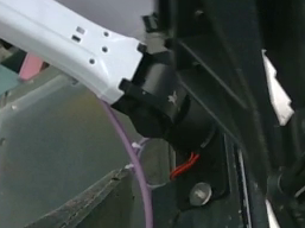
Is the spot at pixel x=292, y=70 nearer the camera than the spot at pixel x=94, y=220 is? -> No
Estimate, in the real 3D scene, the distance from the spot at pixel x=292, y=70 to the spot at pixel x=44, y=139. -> That's roughly 70.5cm.
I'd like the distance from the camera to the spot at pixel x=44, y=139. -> Close to 85.5cm.
